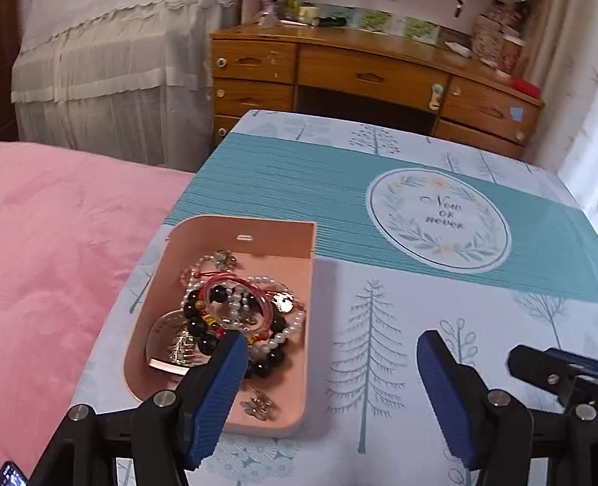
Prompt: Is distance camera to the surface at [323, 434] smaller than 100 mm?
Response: no

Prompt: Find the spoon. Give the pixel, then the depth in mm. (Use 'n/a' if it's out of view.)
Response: n/a

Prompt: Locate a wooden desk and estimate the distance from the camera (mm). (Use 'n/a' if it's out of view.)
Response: [373, 71], 938 mm

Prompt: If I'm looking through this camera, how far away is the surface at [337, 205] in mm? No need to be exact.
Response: About 389 mm.

